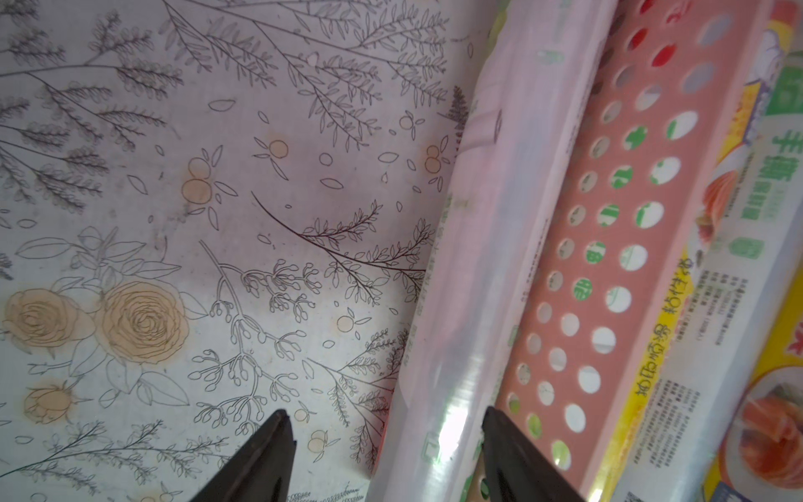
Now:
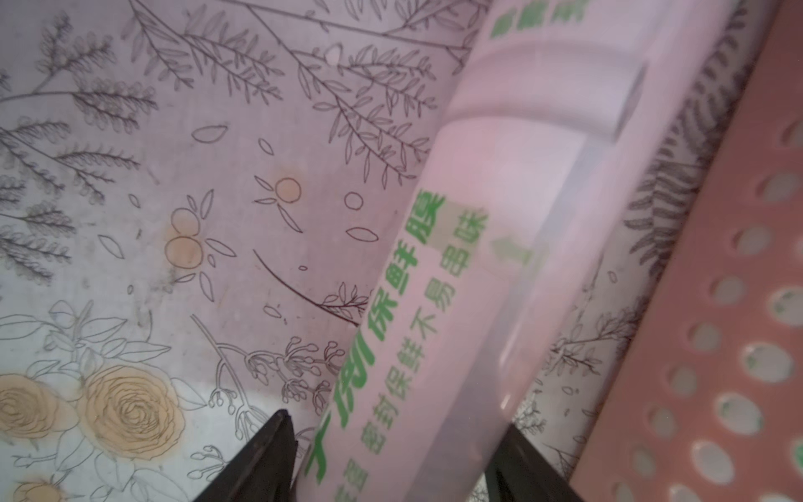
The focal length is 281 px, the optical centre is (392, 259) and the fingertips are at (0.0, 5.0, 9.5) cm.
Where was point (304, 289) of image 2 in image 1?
[289, 222]
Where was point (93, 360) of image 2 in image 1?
[113, 277]
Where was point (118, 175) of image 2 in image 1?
[148, 130]
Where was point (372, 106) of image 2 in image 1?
[339, 95]
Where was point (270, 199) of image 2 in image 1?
[265, 155]
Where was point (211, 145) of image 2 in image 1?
[222, 113]
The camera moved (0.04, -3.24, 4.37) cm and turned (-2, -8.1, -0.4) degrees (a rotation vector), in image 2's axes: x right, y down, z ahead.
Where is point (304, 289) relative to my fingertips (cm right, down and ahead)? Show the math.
Same point in image 1: (289, 222)
Lens distortion: small
With the camera's turn undone = (289, 222) rotated by (2, 8.1, 0.4) degrees = (332, 213)
Shift in y = 213 - 289 = -76 px
Pixels from centre = 213 - 259 = -46 px
Depth = (focal length * move down - pixels from centre * move ahead) / shift = (281 * (-3.24) - (-46) * 4.37) / (-76) = (-910.44 - (-201.02)) / (-76) = -709.42 / (-76) = 9.3 cm
Right of the camera = (x - centre x) * depth / focal length = (304 - 392) * 9.3 / 281 = -2.9 cm
Down from the camera = (y - centre y) * depth / focal length = (289 - 259) * 9.3 / 281 = 1.0 cm
From the fingertips = (right, down, depth) - fingertips = (-2.9, 1.0, 9.3) - (0.0, 5.0, 9.5) = (-2.9, -4.0, -0.2) cm
Is that point where the fingertips would close? no
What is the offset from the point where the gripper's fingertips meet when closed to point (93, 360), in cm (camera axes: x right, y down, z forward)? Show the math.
Same point in image 1: (113, 277)
Lens distortion: small
With the camera's turn undone = (113, 277) rotated by (2, 8.1, 0.4) degrees = (183, 264)
Shift in y = 264 - 360 = -96 px
Pixels from centre = 264 - 259 = 5 px
Depth = (focal length * move down - pixels from centre * move ahead) / shift = (281 * (-3.24) - 5 * 4.37) / (-96) = (-910.44 - 21.85) / (-96) = -932.29 / (-96) = 9.7 cm
Right of the camera: about -10.4 cm
Down from the camera: about 3.3 cm
From the fingertips = (right, down, depth) - fingertips = (-10.4, 3.3, 9.7) - (0.0, 5.0, 9.5) = (-10.4, -1.7, 0.2) cm
Is that point where the fingertips would close? no
